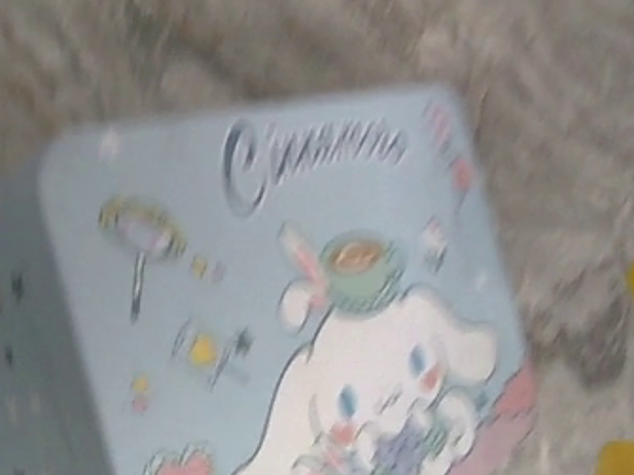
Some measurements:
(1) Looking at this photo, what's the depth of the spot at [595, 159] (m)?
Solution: Approx. 0.561 m.
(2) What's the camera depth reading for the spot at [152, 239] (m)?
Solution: Approx. 0.163 m.
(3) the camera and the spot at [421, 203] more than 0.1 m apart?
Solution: Yes.
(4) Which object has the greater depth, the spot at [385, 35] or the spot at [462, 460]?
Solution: The spot at [385, 35].
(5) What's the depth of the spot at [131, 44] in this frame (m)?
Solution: Approx. 0.261 m.
